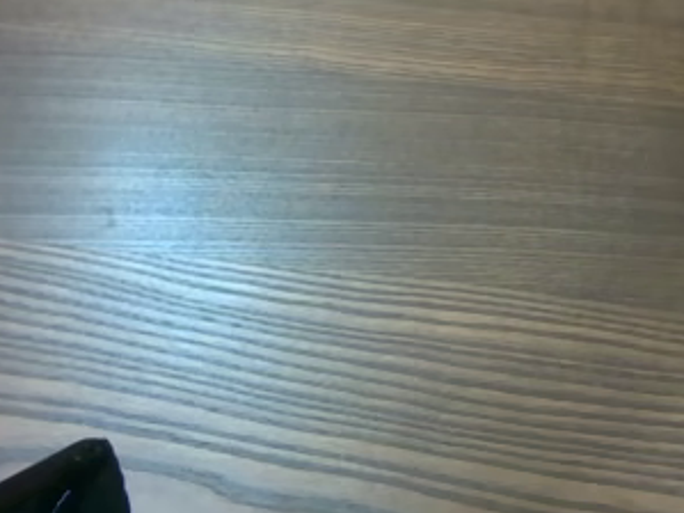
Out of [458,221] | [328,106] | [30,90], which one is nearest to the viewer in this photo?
[458,221]

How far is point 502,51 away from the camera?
0.428 m

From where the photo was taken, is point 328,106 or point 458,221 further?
point 328,106

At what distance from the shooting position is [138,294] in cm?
43.1

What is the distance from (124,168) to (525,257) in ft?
0.760

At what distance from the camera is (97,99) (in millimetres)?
462

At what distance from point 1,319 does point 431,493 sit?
24.9 cm

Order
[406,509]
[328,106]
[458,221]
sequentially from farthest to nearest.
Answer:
[328,106]
[458,221]
[406,509]

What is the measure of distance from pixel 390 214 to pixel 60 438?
0.205m

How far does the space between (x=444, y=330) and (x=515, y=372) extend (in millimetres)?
44

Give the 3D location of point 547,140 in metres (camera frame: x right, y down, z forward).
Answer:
(0.118, -0.066, 0.411)

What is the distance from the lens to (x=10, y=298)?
443mm

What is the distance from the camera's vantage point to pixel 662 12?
16.40 inches

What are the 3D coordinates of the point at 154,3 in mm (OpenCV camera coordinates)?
(-111, -153, 470)

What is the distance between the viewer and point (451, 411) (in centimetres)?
38.8

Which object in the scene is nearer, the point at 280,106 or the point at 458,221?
the point at 458,221

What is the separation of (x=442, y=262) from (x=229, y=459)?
14.9 cm

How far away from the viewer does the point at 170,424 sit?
413 millimetres

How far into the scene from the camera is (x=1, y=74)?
0.476 meters

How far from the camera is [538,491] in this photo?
37.2cm

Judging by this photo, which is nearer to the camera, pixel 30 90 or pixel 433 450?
pixel 433 450

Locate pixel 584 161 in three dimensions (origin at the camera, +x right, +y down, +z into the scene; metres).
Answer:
(0.137, -0.054, 0.404)

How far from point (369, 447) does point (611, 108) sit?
23.2 cm
